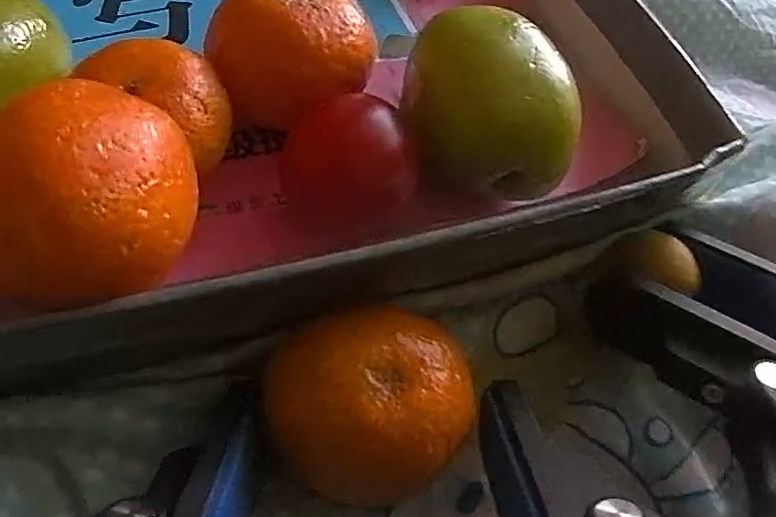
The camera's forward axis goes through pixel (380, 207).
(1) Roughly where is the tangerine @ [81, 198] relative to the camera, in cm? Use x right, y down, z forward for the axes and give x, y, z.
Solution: (-4.2, -0.5, 8.0)
